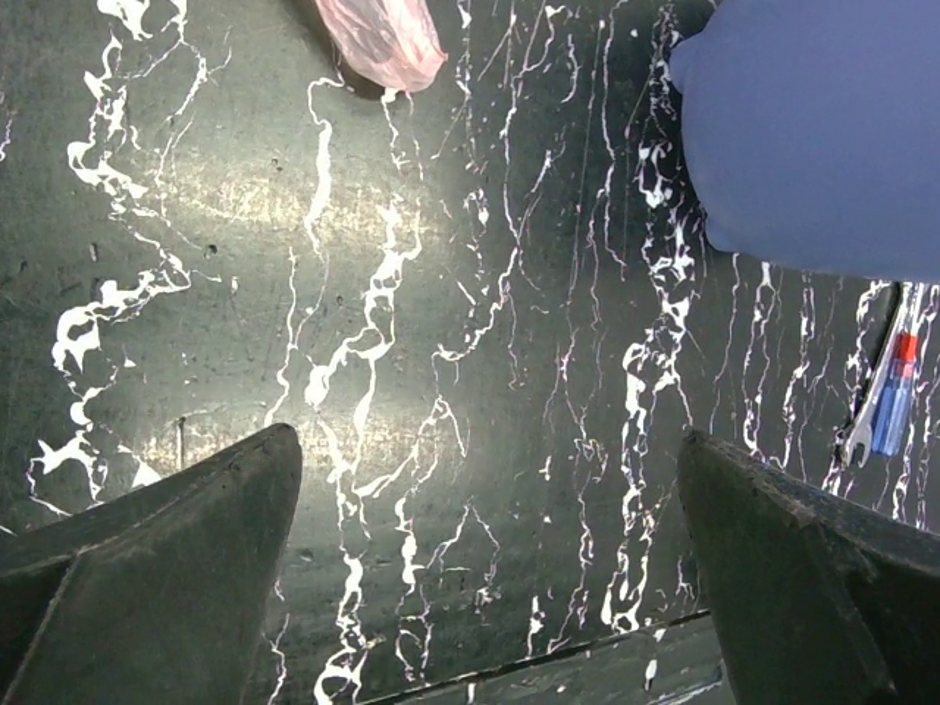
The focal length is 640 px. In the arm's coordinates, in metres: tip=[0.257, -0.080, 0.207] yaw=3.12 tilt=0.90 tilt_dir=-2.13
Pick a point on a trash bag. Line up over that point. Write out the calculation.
Trash bag: pixel (381, 30)
Going straight down, the gripper lands at: (276, 348)
Gap right in the picture ~ 0.048 m
Gap up in the picture ~ 0.149 m
Picture right, in the arm's axes = (cos(yaw), sin(yaw)) = (cos(3.12), sin(3.12)) = (-1.000, 0.022)
Picture up, in the arm's axes = (-sin(yaw), cos(yaw)) = (-0.022, -1.000)
Move = gap right * picture right + gap up * picture up = 0.048 * (-1.000, 0.022) + 0.149 * (-0.022, -1.000) = (-0.051, -0.148) m
Target = tip + move = (0.257, -0.080) + (-0.051, -0.148) = (0.206, -0.228) m
Distance to move = sqrt((-0.051)**2 + (-0.148)**2) = 0.157 m
Lined up to begin with (within 0.02 m)? 0.157 >= 0.02, so no
